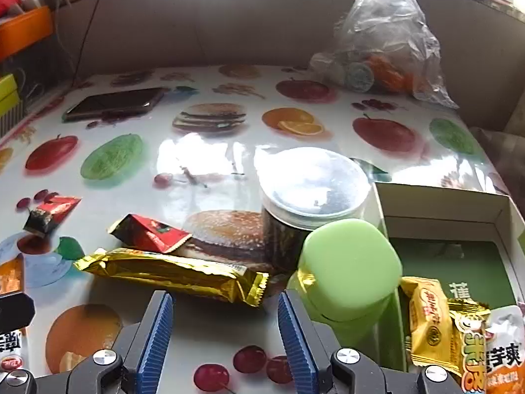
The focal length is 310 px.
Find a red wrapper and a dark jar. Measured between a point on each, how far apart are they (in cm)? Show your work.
Red wrapper: at (149, 233), depth ≈ 21.8 cm
Dark jar: at (308, 198), depth ≈ 17.2 cm
Offset in the image plane ≈ 10.5 cm
Depth offset = 21.8 − 17.2 = 4.6 cm
Distance = √(offset in the image plane² + depth offset²) = √(10.5² + 4.6²) = 11.5 cm
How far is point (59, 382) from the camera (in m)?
0.068
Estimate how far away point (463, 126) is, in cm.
32.7
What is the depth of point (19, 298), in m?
0.121
